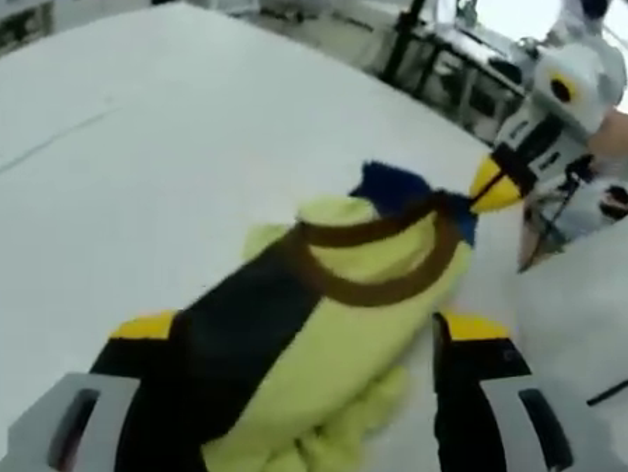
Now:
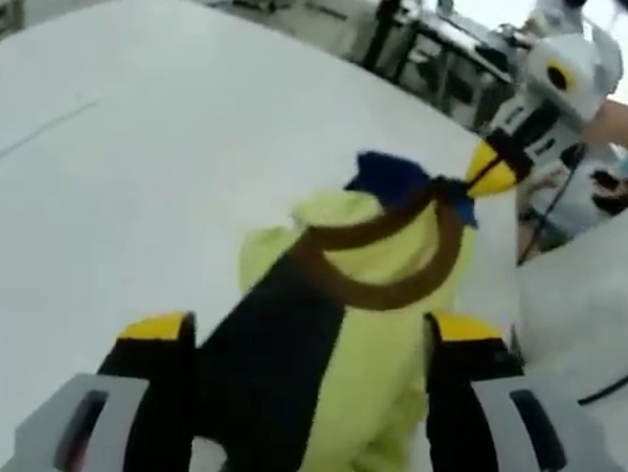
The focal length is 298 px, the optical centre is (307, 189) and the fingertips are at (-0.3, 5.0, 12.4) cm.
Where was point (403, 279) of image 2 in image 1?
[388, 279]
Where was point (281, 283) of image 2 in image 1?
[263, 273]
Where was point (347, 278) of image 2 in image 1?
[329, 273]
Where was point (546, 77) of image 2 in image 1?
[549, 90]
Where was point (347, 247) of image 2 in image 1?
[336, 245]
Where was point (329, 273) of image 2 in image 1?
[313, 268]
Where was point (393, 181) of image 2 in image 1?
[394, 191]
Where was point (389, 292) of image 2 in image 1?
[372, 290]
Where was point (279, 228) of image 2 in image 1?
[279, 226]
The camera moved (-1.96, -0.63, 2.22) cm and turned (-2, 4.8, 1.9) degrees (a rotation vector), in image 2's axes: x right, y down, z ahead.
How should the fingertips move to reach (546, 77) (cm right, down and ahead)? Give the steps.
Match in image 1: (549, 90)
Lens distortion: too large to triangulate
Depth by eye ≈ 17.7 cm
Right of the camera ≈ 20.1 cm
Down from the camera ≈ -9.4 cm
Offset = (right, down, depth) - fingertips = (20.1, -9.4, 17.7) - (-0.3, 5.0, 12.4) = (20.4, -14.4, 5.3) cm
Between the fingers? no
